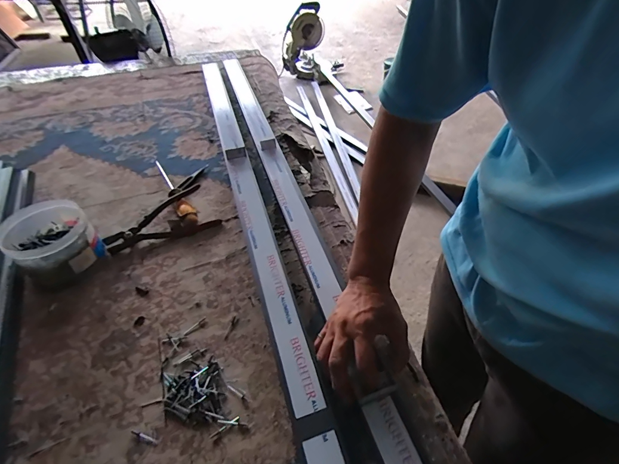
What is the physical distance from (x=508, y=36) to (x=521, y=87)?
3.8 centimetres

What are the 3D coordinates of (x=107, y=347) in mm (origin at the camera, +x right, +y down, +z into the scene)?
(-283, 163, 524)

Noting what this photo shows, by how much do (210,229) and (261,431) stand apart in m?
0.37

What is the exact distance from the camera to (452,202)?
1773 millimetres

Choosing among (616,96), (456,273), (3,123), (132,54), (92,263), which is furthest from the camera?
(132,54)

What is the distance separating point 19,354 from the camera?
0.52 m

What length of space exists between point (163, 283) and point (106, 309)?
85mm

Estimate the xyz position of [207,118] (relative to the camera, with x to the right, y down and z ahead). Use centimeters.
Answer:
(-27.7, -31.3, 99.8)

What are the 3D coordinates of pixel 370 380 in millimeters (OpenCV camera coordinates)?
(76, 182, 430)

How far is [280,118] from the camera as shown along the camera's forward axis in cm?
96.6

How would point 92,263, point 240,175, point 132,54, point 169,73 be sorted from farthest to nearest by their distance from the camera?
point 132,54, point 169,73, point 240,175, point 92,263

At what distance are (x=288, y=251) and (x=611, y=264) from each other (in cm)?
46.7

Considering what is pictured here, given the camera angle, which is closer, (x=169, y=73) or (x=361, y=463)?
(x=361, y=463)

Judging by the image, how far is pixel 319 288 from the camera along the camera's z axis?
54.0cm

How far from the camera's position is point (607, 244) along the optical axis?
0.771ft

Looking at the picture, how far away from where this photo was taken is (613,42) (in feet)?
0.58

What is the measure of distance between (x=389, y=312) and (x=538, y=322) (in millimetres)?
168

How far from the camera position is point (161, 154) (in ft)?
2.85

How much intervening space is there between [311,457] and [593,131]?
0.39 m

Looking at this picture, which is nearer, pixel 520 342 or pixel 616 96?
pixel 616 96

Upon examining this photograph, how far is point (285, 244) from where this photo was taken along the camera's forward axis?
644mm

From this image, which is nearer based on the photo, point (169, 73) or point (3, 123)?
point (3, 123)

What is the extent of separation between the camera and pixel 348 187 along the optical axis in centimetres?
193.7
